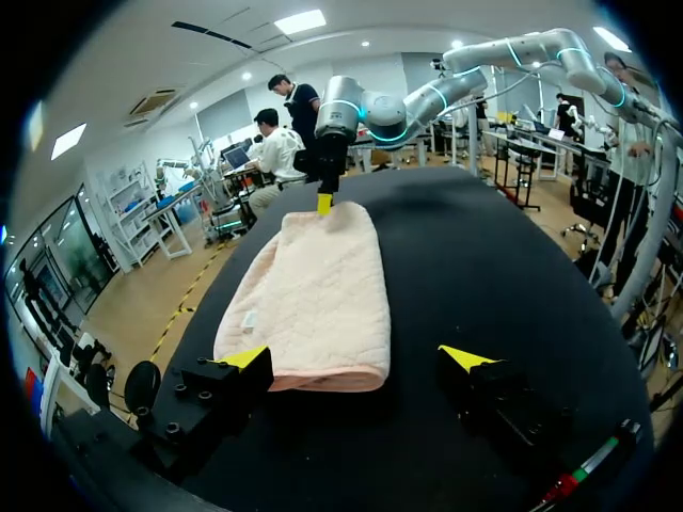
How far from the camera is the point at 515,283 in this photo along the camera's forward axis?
0.851ft

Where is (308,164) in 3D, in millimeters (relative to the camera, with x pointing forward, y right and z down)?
(432, -86, -206)

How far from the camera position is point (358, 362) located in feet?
0.577

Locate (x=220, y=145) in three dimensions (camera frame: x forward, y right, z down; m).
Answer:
(3.777, -2.794, -2.543)

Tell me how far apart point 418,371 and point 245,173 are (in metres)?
2.138

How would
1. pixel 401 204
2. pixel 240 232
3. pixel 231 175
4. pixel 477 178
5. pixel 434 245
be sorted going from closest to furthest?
pixel 434 245
pixel 401 204
pixel 477 178
pixel 231 175
pixel 240 232

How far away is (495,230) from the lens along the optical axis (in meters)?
0.364

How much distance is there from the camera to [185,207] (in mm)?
3277

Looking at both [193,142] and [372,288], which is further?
[193,142]

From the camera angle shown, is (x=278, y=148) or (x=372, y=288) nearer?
(x=372, y=288)

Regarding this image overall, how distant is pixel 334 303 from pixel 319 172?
0.928ft

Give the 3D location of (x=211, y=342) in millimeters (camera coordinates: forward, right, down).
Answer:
(269, -201, 114)

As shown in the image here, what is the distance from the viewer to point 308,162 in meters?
0.429

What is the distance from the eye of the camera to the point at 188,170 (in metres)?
1.867

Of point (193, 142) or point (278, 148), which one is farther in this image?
point (193, 142)

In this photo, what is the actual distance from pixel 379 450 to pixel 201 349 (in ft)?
0.887

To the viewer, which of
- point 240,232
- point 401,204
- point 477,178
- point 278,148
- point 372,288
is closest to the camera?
point 372,288

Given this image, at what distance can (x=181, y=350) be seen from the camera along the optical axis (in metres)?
0.259

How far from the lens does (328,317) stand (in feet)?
0.788

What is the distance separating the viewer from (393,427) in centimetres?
16.1

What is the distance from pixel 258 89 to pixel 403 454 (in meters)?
5.104

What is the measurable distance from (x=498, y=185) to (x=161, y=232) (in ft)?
17.634

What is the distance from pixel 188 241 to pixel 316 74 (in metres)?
3.884
